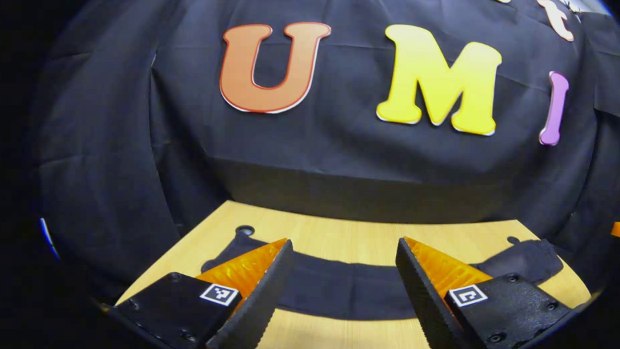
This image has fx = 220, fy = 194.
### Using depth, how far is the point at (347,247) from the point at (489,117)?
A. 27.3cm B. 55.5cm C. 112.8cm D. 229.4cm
B

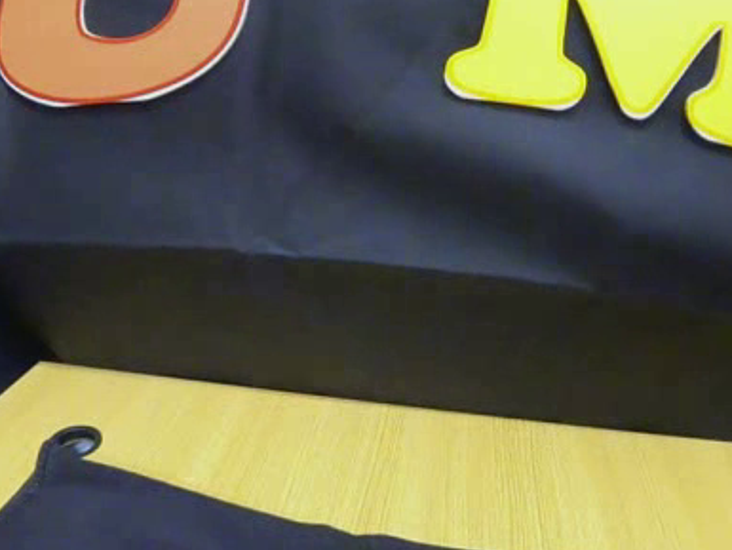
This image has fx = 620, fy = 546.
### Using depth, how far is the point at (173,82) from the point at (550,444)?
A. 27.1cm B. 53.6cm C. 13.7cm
B

